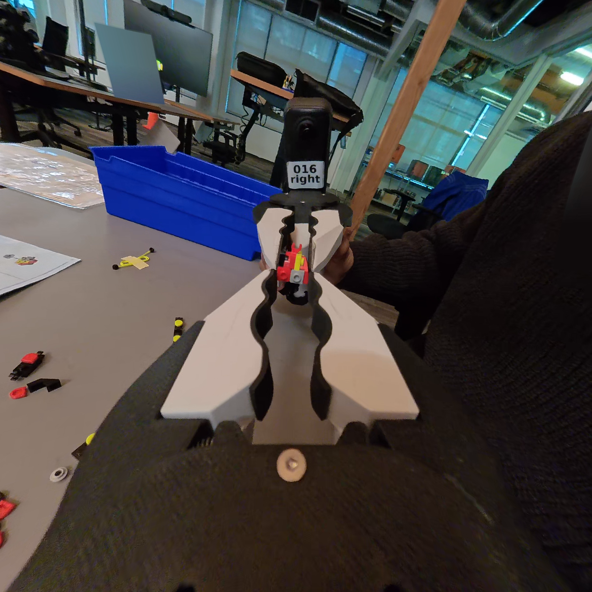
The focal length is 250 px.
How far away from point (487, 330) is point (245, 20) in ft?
23.872

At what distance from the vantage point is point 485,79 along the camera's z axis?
4.000 meters

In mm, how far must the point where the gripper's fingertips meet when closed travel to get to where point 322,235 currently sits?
43

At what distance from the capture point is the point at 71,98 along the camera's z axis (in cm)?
182.8

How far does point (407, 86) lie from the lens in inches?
86.08

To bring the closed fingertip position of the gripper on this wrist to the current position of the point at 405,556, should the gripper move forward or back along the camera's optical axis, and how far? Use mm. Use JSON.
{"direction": "back", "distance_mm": 113}

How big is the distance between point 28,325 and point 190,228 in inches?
10.27

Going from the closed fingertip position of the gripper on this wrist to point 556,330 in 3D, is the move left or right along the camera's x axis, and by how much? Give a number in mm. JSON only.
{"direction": "right", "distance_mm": 182}

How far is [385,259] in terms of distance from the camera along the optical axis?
35.7cm

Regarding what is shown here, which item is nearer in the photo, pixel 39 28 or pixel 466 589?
pixel 466 589

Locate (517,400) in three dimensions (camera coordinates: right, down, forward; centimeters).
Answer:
(16.3, 7.7, 18.3)

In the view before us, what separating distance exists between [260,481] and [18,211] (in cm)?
53.2

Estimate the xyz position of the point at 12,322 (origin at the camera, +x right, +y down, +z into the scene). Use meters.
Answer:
(-0.258, 0.024, 0.226)

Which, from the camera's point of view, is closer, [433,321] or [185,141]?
[433,321]

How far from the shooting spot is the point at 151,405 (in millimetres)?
65

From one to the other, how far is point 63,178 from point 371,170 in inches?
102.91

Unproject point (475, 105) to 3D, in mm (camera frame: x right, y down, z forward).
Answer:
(3487, -3703, 4831)

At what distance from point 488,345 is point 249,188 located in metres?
0.540

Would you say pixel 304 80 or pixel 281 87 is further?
pixel 281 87

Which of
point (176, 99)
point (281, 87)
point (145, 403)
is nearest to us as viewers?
point (145, 403)

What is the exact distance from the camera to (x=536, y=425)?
0.550 feet

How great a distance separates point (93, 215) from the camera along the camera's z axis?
1.378ft

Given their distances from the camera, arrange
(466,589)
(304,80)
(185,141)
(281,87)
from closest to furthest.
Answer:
(466,589)
(304,80)
(281,87)
(185,141)

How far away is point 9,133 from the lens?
5.475 ft

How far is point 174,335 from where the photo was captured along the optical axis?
26.7 centimetres

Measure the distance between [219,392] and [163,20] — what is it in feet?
19.861

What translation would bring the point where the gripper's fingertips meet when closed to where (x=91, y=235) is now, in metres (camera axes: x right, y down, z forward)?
(-0.307, -0.076, 0.219)
